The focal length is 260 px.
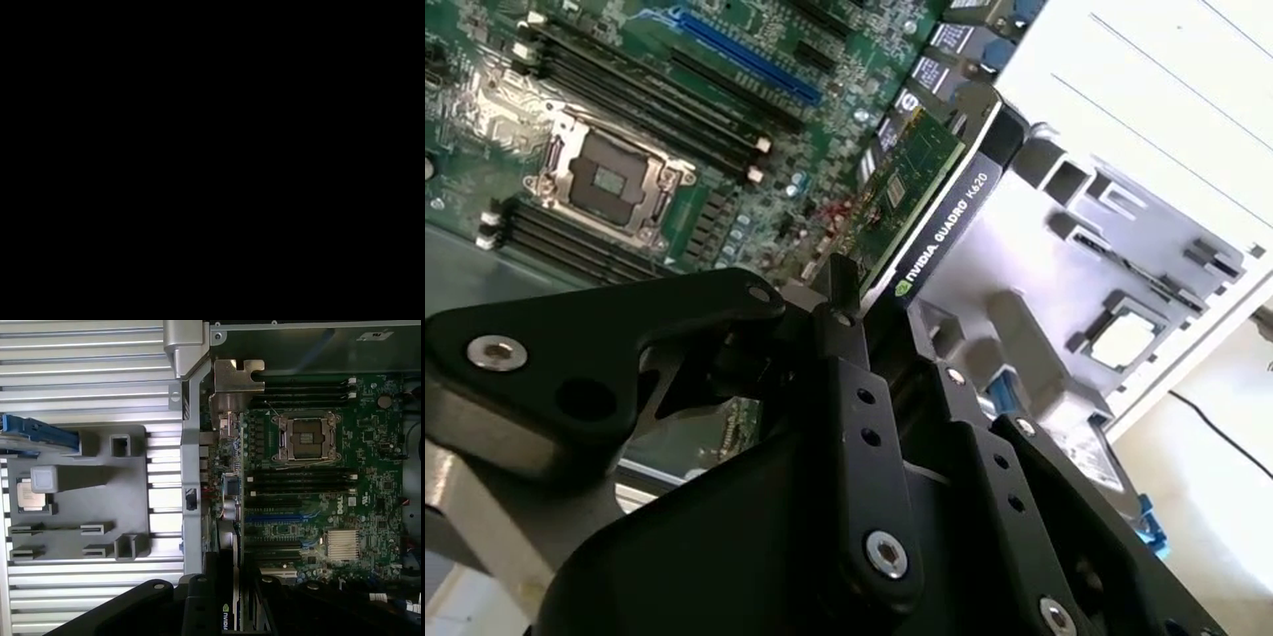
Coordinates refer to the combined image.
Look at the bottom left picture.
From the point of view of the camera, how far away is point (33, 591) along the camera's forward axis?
16.52 inches

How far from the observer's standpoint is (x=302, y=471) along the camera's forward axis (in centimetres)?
37.8

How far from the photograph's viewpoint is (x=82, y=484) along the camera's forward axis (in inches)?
13.02

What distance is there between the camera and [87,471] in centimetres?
34.5

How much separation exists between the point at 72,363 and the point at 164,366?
145mm

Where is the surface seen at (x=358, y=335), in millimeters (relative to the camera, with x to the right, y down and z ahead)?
(150, -148, 261)

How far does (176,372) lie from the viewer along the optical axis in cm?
23.8

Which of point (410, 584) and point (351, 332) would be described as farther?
point (410, 584)

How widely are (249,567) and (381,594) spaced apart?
30.7 centimetres

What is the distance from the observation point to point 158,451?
15.88 inches

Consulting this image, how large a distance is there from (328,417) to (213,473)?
0.606 feet

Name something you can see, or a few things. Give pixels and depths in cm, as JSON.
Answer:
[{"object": "grey fixture", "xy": [119, 497], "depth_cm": 40.4}]

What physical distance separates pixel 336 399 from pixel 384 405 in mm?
69

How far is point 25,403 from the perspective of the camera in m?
0.403

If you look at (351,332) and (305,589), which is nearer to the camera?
(305,589)

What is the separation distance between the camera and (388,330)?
253mm

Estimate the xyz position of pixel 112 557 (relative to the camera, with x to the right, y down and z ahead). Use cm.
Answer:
(-15.6, 12.2, 41.0)

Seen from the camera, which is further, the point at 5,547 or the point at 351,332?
the point at 5,547
